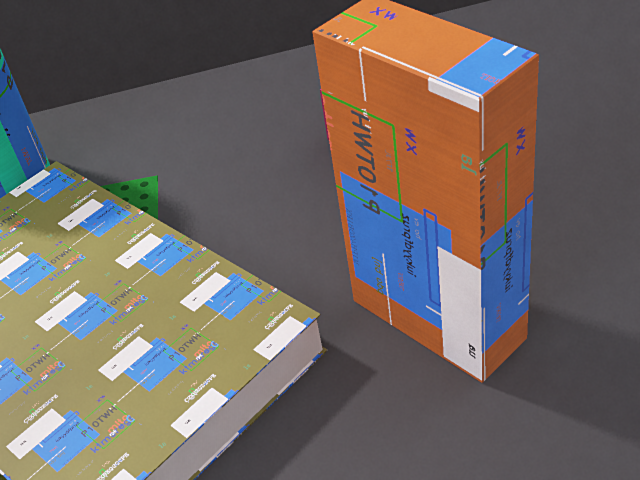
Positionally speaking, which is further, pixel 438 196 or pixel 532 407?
pixel 532 407

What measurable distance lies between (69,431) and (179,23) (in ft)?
2.137

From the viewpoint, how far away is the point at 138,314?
18.39 inches

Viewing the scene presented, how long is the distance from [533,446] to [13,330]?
0.882 feet

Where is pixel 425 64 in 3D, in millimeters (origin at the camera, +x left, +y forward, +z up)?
(-41, 348, 68)

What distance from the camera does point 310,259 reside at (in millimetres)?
522

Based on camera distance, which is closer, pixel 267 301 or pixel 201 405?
pixel 201 405

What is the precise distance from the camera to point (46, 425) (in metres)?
0.422

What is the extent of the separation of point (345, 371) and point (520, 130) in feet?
0.536

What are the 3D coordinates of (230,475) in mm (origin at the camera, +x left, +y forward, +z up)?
(42, 423, -111)

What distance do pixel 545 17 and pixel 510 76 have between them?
37.1 cm

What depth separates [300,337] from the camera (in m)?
0.449

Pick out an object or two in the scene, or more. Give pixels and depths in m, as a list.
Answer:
- box (433, 176): 0.374 m

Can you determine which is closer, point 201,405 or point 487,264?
point 487,264

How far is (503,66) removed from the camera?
34.0 cm

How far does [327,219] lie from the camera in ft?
1.788

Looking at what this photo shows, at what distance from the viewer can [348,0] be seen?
3.321 feet

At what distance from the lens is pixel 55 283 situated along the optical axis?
492 mm
